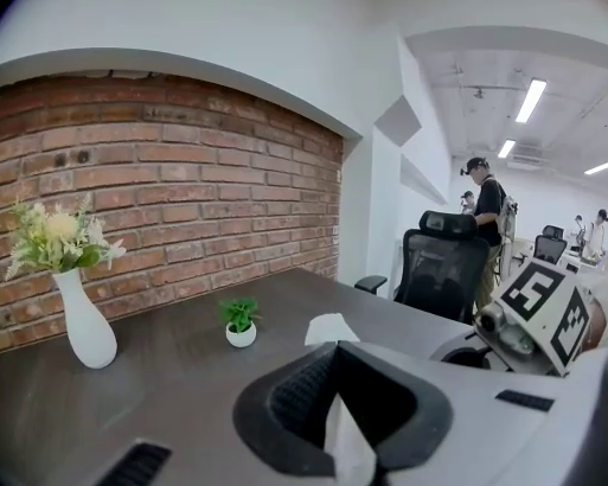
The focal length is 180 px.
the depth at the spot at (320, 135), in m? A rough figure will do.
About 0.83 meters.

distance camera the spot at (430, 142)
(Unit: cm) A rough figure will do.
Looks like 184 centimeters.

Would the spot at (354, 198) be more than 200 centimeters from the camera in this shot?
No

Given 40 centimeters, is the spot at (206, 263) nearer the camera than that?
No

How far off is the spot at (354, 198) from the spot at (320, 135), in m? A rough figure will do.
That's roughly 0.37 meters.

